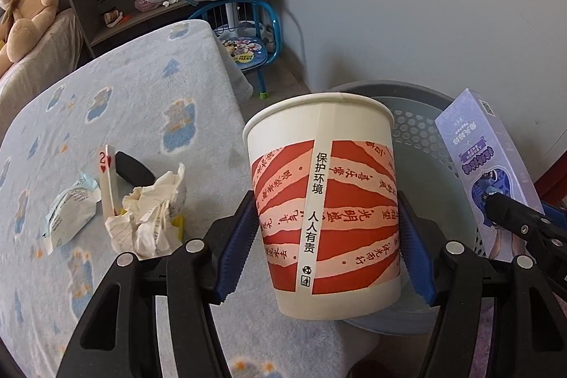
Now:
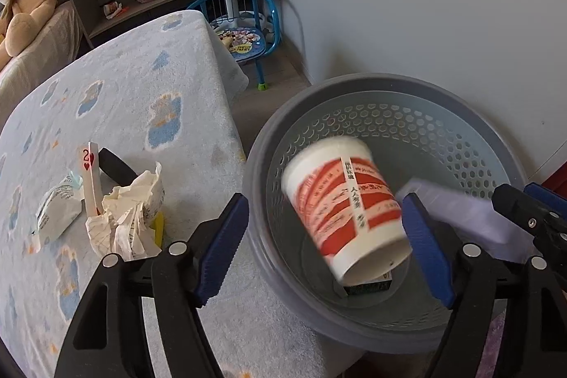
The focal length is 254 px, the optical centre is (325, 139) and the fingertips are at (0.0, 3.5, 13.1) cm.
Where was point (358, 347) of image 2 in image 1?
[375, 332]
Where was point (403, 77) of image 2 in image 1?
[406, 84]
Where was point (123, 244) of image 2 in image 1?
[146, 241]
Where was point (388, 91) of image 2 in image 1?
[391, 96]
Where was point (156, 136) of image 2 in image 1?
[171, 140]
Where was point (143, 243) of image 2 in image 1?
[168, 239]
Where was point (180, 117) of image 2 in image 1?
[195, 122]
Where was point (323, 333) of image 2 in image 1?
[343, 319]
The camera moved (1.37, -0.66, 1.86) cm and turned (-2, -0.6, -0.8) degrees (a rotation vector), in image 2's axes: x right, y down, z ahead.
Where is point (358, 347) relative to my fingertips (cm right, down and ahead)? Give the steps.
Match in image 1: (375, 332)
Lens distortion: too large to triangulate
Estimated depth ≈ 11.3 cm
Right of the camera ≈ 2.0 cm
Down from the camera ≈ 12.5 cm
Offset = (right, down, depth) − fingertips = (2.0, 12.5, 11.3) − (0.0, 3.5, 13.1) = (2.0, 9.0, -1.8) cm
Between the fingers? no
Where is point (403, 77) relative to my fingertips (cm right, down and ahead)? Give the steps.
Match in image 1: (406, 84)
Lens distortion: small
Corrected for the turn = (406, 84) rotated by (2, 0.6, 0.8) degrees = (410, 76)
Disparity in x = 410 − 403 = 7 px, too small to triangulate
Estimated depth ≈ 26.8 cm
Right of the camera ≈ 8.8 cm
Down from the camera ≈ -6.9 cm
Offset = (right, down, depth) − fingertips = (8.8, -6.9, 26.8) − (0.0, 3.5, 13.1) = (8.8, -10.4, 13.7) cm
Between the fingers? no
